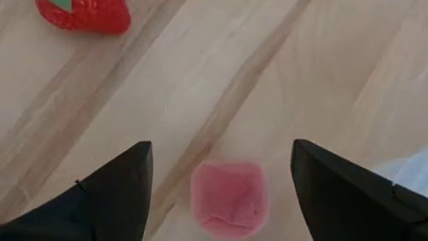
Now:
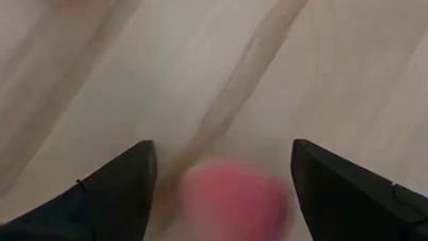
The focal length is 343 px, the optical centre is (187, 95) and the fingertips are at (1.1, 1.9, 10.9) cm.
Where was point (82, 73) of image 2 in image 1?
[99, 104]
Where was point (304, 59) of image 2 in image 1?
[273, 97]
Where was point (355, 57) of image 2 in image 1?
[313, 97]
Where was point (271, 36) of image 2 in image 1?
[246, 79]
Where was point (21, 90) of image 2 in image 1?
[50, 116]
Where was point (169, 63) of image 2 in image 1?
[166, 97]
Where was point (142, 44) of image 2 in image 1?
[145, 83]
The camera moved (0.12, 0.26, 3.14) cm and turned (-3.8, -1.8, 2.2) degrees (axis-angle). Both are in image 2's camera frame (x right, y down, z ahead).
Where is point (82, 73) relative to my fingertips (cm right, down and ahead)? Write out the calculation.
Match in image 1: (99, 104)
Lens distortion: small
With the camera's turn undone = (99, 104) rotated by (3.8, 1.8, -2.2) degrees = (110, 84)
Disparity in x = 110 − 82 = 28 px
Pixels from centre = 110 − 187 = -77 px
Depth = (focal length × move right − pixels from centre × move ahead) ÷ disparity = (343 × 0.12 − (-77) × 3.14) ÷ 28 = (41.16 − (-241.78)) ÷ 28 = 282.94 ÷ 28 = 10.1 cm
Right of the camera = (x − centre x) × depth ÷ focal length = (82 − 187) × 10.1 ÷ 343 = -3.1 cm
Down from the camera = (y − centre y) × depth ÷ focal length = (73 − 95) × 10.1 ÷ 343 = -0.6 cm
From the fingertips = (right, down, depth) − fingertips = (-3.1, -0.6, 10.1) − (1.1, 1.9, 10.9) = (-4.2, -2.5, -0.8) cm
If I closed now, would that point be between the fingertips? no
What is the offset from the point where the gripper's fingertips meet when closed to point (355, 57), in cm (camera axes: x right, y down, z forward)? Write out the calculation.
Match in image 1: (313, 97)
Lens distortion: small
With the camera's turn undone = (313, 97) rotated by (3.8, 1.8, -2.2) degrees = (325, 69)
Disparity in x = 325 − 355 = -30 px
Pixels from centre = 325 − 187 = 138 px
Depth = (focal length × move right − pixels from centre × move ahead) ÷ disparity = (343 × 0.12 − 138 × 3.14) ÷ (-30) = (41.16 − 433.32) ÷ (-30) = -392.16 ÷ (-30) = 13.1 cm
Right of the camera = (x − centre x) × depth ÷ focal length = (355 − 187) × 13.1 ÷ 343 = 6.4 cm
Down from the camera = (y − centre y) × depth ÷ focal length = (57 − 95) × 13.1 ÷ 343 = -1.5 cm
From the fingertips = (right, down, depth) − fingertips = (6.4, -1.5, 13.1) − (1.1, 1.9, 10.9) = (5.3, -3.4, 2.2) cm
If I closed now, would that point be between the fingertips? no
